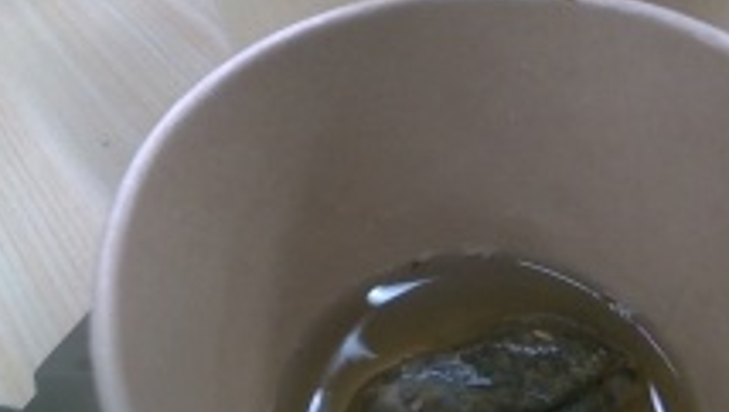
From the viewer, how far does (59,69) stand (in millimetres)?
233

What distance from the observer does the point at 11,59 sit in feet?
0.79

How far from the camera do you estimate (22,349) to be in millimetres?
163

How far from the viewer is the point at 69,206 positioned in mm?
192

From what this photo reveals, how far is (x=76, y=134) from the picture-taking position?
0.21 meters

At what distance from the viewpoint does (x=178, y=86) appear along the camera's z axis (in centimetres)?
22.1

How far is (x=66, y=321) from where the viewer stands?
167 mm
